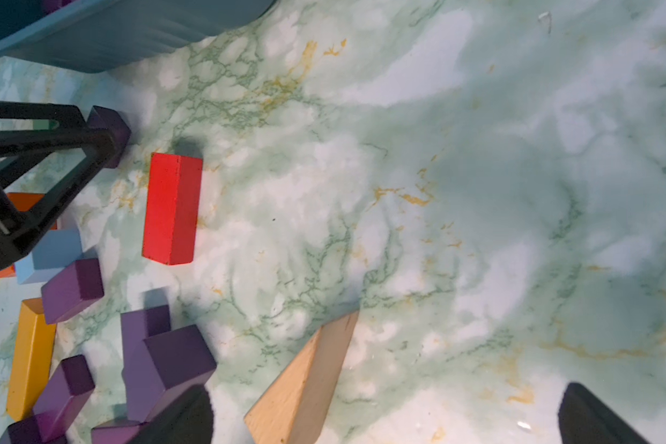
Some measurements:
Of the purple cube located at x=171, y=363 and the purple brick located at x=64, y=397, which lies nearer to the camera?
The purple cube

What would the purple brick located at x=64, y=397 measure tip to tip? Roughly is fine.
7 cm

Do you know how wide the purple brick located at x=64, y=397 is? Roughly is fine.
3 cm

